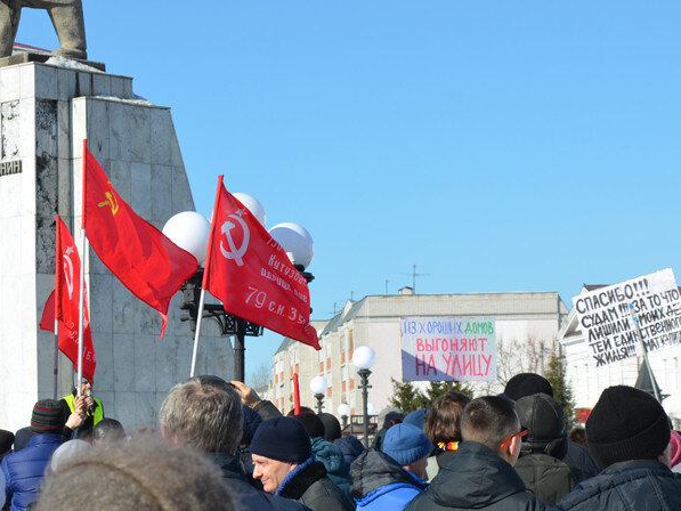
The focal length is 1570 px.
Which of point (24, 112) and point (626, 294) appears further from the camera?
point (626, 294)

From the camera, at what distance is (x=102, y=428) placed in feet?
24.9

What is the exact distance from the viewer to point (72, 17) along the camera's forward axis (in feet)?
51.4

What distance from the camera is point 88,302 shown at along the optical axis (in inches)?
578

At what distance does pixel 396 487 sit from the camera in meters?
6.33

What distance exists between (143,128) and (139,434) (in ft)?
43.6

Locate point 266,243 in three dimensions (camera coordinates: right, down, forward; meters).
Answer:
(-0.55, -0.09, 11.62)

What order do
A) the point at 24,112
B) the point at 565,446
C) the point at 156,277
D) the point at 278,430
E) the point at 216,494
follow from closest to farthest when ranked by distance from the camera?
the point at 216,494, the point at 278,430, the point at 565,446, the point at 156,277, the point at 24,112

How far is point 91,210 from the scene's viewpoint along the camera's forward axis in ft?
42.0

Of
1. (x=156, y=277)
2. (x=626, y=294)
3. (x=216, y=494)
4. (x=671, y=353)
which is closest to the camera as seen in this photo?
(x=216, y=494)

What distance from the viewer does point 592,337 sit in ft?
81.5

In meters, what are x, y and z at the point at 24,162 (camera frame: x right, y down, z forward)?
(-3.03, -0.89, 15.02)

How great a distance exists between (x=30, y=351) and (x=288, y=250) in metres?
3.22

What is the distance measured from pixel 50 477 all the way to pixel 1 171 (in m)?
13.2

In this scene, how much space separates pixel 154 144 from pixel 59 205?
123cm

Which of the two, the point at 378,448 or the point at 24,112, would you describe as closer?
the point at 378,448

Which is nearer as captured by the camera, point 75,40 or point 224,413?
point 224,413

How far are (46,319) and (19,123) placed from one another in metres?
2.07

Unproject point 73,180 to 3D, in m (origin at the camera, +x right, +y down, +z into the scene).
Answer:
(-2.56, -0.72, 15.05)

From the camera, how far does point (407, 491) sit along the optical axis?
6.33 metres

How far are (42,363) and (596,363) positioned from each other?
41.1 feet

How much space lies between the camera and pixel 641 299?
24.6 metres

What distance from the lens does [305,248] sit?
1281 cm
